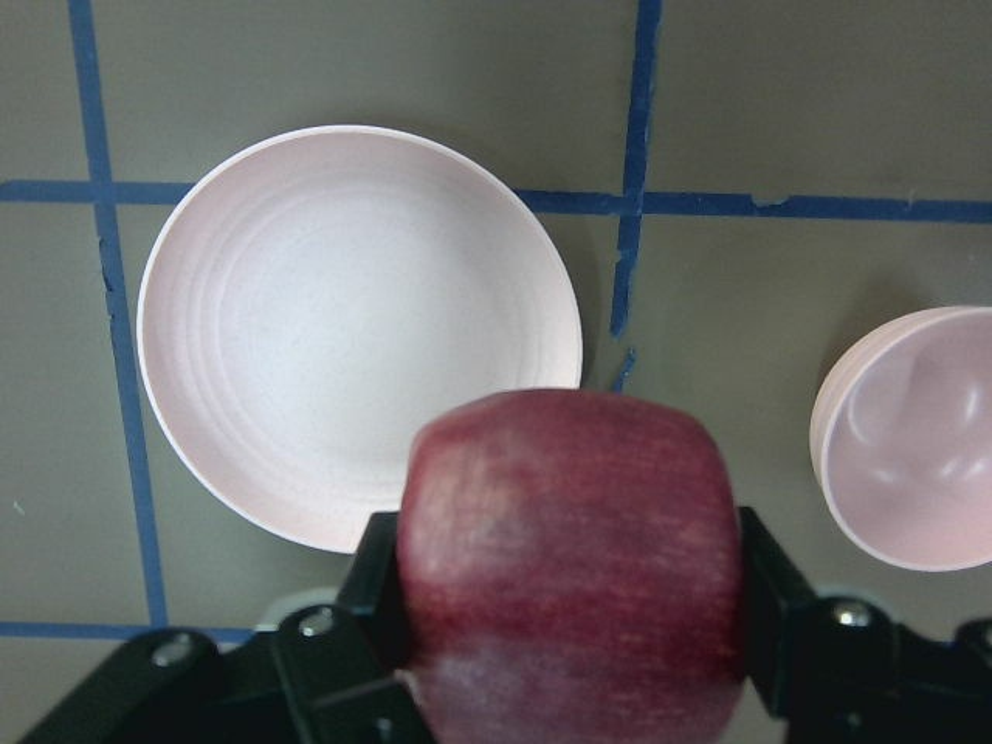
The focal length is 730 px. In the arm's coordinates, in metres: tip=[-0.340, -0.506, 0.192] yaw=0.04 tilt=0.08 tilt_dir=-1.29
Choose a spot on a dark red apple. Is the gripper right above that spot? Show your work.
Dark red apple: at (569, 543)
Going straight down, the gripper lands at: (560, 545)
Error right in the image ≈ -0.001 m
Error up in the image ≈ 0.019 m
Image right, in the arm's axes = (cos(yaw), sin(yaw)) = (cos(0.04), sin(0.04)) = (0.999, 0.040)
Image up, in the arm's axes = (-sin(yaw), cos(yaw)) = (-0.040, 0.999)
Move = error right × image right + error up × image up = -0.001 × (0.999, 0.040) + 0.019 × (-0.040, 0.999) = (-0.002, 0.019) m
New position = tip + move = (-0.340, -0.506) + (-0.002, 0.019) = (-0.342, -0.487) m
Length of the move = √((-0.002)² + 0.019²) = 0.019 m
Lined up (within 0.02 m)? 0.019 < 0.02, so yes
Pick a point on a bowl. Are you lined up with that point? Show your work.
Bowl: at (349, 282)
Going straight down, the gripper lands at: (560, 545)
Error right in the image ≈ -0.085 m
Error up in the image ≈ 0.026 m
Image right, in the arm's axes = (cos(yaw), sin(yaw)) = (cos(0.04), sin(0.04)) = (0.999, 0.040)
Image up, in the arm's axes = (-sin(yaw), cos(yaw)) = (-0.040, 0.999)
Move = error right × image right + error up × image up = -0.085 × (0.999, 0.040) + 0.026 × (-0.040, 0.999) = (-0.086, 0.023) m
New position = tip + move = (-0.340, -0.506) + (-0.086, 0.023) = (-0.426, -0.483) m
Length of the move = √((-0.086)² + 0.023²) = 0.089 m
Lined up (within 0.02 m)? 0.089 ≥ 0.02, so no
